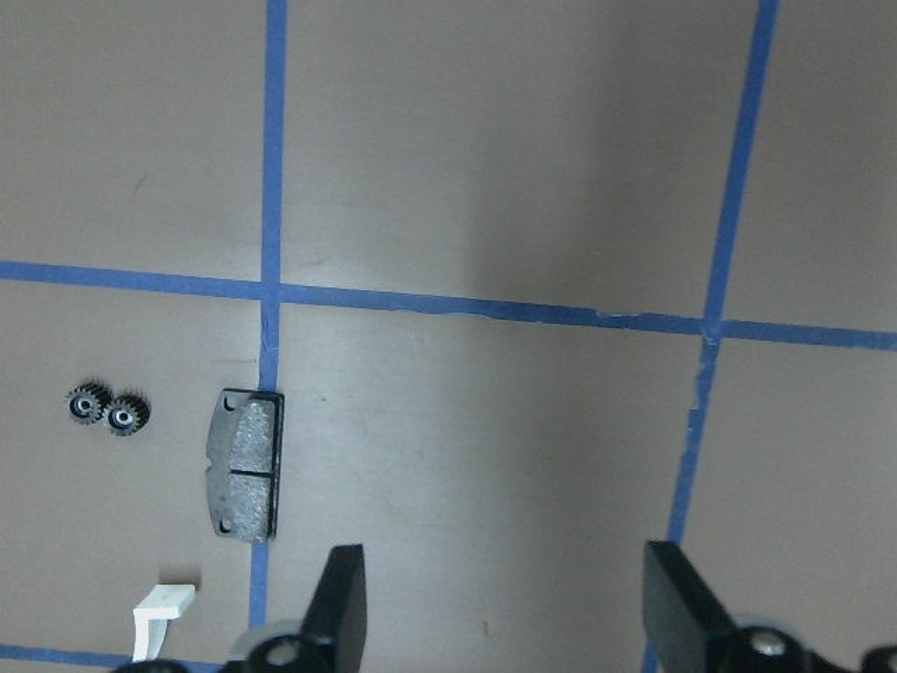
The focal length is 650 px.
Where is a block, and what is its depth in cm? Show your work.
Pixel: (247, 463)
Opposite edges: (238, 540), (247, 389)
Apparent span = sqrt((247 - 238)**2 + (540 - 389)**2) = 151 px
Physical span ~ 9.0 cm
Depth = focal length * physical span / apparent span = 650 * 9.0 / 151 = 38.7 cm
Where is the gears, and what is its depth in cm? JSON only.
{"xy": [108, 410], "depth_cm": 35.7}
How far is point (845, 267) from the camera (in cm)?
34.6
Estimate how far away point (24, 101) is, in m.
0.335
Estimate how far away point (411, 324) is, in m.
0.356
